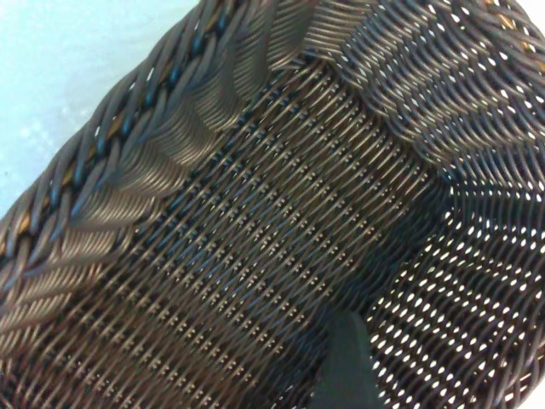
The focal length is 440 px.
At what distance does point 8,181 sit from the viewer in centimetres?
22.1

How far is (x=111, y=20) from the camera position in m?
0.222

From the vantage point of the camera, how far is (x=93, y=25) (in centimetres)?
22.0

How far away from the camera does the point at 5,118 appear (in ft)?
0.710

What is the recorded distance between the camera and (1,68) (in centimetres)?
21.3
